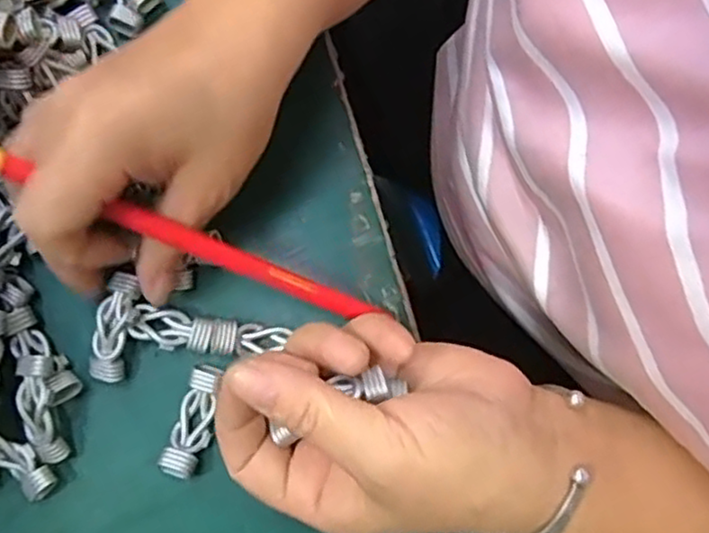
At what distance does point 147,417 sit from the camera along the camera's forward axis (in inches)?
11.33

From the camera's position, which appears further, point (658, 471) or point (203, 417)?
point (203, 417)

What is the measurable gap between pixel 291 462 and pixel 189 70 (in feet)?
0.466

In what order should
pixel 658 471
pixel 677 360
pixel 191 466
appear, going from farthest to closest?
pixel 191 466 → pixel 658 471 → pixel 677 360

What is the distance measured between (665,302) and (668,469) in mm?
65

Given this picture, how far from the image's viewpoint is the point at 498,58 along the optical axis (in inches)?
10.85

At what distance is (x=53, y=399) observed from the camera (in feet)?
0.900

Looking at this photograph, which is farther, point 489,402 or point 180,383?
point 180,383

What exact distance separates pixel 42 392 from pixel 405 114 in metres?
0.397

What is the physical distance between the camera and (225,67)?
0.242m

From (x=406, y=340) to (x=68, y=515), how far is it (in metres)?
0.165

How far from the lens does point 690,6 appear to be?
0.681ft

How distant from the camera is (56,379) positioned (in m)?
0.276

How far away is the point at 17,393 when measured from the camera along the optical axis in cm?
27.6

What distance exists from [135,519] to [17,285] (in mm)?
111

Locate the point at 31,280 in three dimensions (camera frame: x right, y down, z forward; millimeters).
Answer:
(-142, 6, 298)

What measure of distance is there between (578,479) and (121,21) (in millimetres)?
272

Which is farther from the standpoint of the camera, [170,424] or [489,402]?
[170,424]

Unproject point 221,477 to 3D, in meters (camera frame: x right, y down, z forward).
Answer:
(-0.055, 0.088, 0.282)

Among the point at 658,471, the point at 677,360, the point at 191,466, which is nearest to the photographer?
the point at 677,360

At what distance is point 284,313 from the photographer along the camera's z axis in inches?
11.83

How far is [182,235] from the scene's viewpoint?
25.7cm

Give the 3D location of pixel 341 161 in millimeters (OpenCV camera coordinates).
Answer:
(-6, -47, 306)
